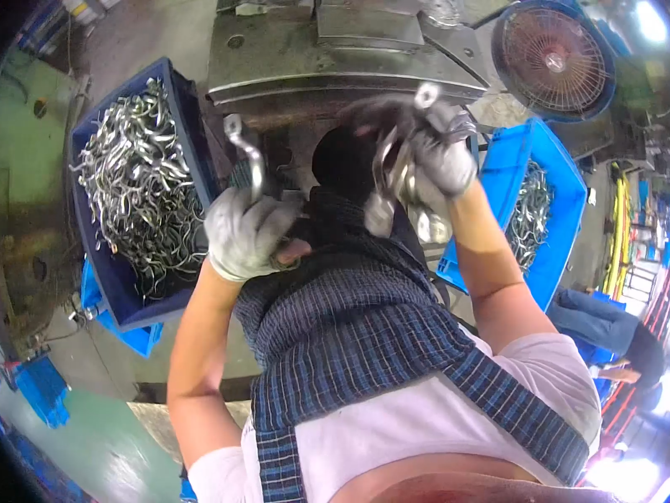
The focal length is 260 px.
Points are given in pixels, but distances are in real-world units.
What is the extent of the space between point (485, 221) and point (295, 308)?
276mm

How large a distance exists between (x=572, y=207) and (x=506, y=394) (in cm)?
72.4

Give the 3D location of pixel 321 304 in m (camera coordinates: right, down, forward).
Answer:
(-0.018, 0.072, 0.344)

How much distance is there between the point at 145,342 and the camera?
2.758 feet

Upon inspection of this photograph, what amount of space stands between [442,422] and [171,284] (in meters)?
0.629

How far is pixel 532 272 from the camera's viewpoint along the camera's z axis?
0.574 m

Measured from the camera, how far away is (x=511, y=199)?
1.504ft

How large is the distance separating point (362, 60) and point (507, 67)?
0.681m

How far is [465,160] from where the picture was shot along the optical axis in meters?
0.211

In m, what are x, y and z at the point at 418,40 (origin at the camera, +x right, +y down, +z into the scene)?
(0.113, -0.298, 0.258)

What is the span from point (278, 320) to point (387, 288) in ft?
0.555

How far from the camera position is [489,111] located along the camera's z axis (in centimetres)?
107.9

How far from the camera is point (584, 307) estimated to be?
1009 millimetres

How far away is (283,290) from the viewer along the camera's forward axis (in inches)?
16.37

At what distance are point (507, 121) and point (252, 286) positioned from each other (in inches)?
59.42

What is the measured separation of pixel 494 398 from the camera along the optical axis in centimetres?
14.5

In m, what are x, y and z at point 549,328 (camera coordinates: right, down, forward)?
(0.245, 0.092, 0.210)

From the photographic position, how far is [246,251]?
21.0 cm
